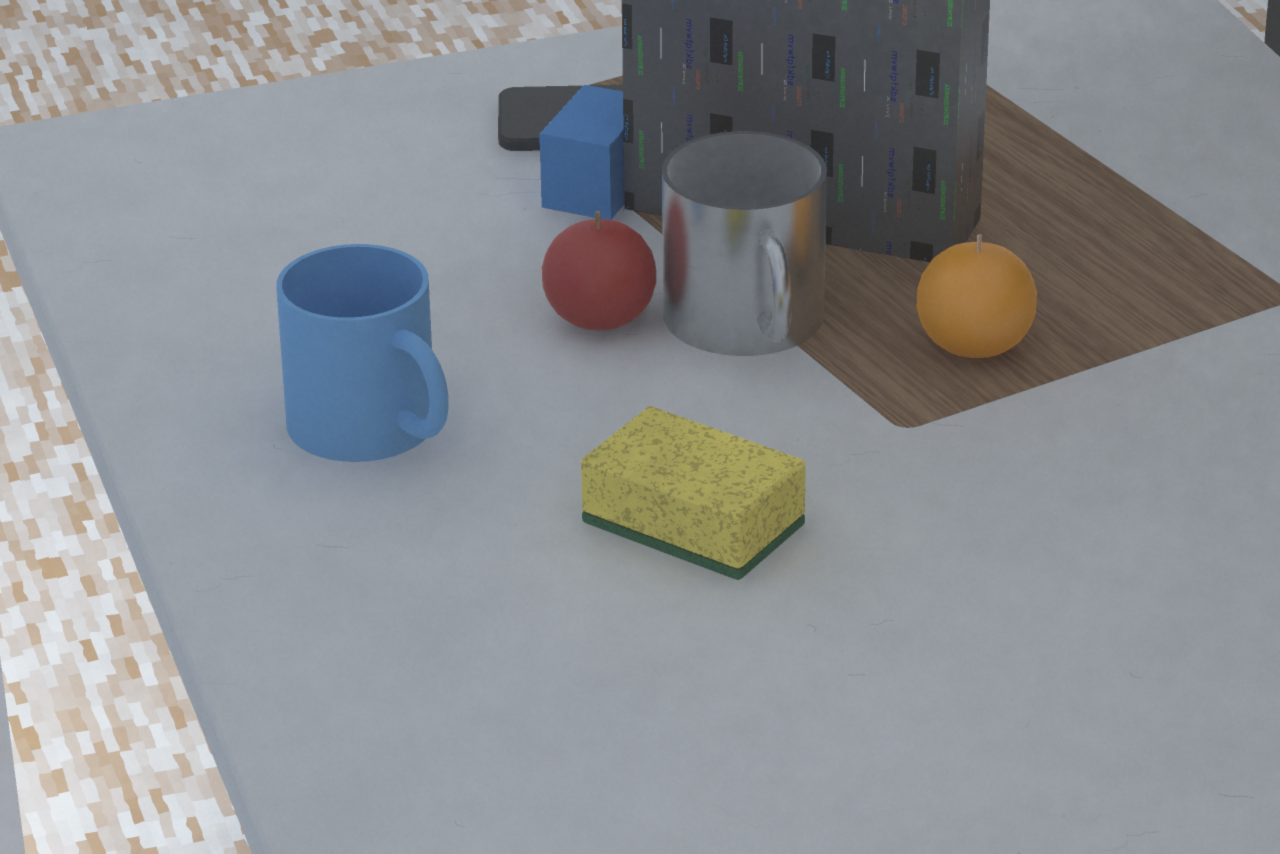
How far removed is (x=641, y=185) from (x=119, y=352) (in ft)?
1.061

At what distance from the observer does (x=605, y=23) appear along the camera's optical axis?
4274mm

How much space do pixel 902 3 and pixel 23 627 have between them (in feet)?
4.869

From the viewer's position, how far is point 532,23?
4.276m

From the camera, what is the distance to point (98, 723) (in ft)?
10.343

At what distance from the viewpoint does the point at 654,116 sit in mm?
2117

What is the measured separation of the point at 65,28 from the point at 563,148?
2253 millimetres

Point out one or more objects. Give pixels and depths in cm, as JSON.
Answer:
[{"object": "block", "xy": [585, 155], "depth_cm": 212.9}, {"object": "sponge", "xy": [693, 492], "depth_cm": 183.4}]

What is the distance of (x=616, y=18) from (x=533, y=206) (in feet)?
7.054

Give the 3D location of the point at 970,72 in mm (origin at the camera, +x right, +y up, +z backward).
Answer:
(183, 196, -2055)

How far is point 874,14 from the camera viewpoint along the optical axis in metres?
2.032

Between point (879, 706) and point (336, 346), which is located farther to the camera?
point (336, 346)

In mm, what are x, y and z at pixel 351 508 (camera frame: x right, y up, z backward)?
(-147, -42, -1896)

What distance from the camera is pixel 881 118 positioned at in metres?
2.064

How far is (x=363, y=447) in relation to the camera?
1.929 meters

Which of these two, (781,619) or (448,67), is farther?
(448,67)

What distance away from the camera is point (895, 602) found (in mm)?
1820

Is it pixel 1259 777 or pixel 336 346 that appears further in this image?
pixel 336 346
